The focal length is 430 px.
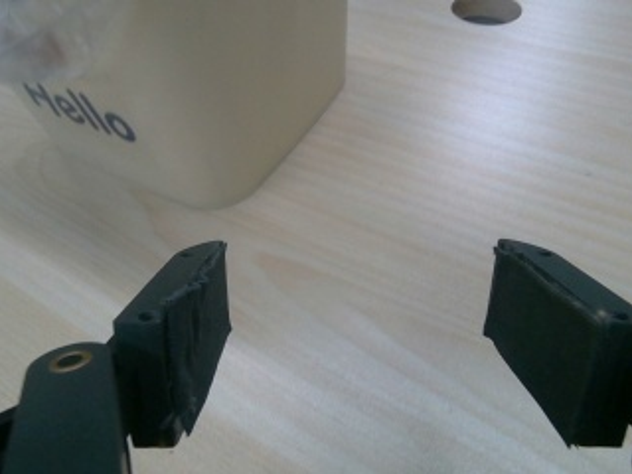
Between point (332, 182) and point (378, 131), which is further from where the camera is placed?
point (378, 131)

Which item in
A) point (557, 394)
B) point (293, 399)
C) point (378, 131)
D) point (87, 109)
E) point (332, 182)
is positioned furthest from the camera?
point (378, 131)

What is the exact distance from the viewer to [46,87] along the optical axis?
189 millimetres

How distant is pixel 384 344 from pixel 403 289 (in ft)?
0.086

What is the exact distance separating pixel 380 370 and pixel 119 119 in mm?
146

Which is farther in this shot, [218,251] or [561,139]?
[561,139]

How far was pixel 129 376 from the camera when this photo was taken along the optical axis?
68 mm

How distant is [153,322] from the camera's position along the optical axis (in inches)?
2.60

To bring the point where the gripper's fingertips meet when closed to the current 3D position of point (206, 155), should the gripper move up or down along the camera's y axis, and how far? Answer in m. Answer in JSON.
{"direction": "up", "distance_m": 0.042}

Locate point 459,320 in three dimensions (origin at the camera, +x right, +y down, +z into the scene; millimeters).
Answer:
(57, 33, 169)

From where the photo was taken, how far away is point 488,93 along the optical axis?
251 mm

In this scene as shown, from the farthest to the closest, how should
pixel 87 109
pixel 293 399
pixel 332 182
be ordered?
pixel 332 182
pixel 87 109
pixel 293 399

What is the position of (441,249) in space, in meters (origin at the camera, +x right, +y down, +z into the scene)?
(0.055, 0.006, 0.189)

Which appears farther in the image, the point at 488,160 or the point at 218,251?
the point at 488,160

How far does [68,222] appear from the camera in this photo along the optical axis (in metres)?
0.215

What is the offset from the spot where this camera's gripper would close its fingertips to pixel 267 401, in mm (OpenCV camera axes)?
(-27, 53, 44)

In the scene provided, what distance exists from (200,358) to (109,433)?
0.031 metres

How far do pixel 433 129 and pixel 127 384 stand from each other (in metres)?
0.210

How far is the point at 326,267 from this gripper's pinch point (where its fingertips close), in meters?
0.076

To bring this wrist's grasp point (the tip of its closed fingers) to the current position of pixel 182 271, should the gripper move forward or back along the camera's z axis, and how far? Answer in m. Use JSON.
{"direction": "back", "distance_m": 0.028}

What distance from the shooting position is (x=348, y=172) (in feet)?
0.725

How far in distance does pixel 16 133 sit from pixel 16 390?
16.9 cm

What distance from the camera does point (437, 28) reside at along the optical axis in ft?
0.982

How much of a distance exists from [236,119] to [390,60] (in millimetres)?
143

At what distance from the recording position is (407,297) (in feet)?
0.579

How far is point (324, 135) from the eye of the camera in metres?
0.240

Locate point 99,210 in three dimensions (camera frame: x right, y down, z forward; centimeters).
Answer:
(-11.0, -1.4, 21.8)
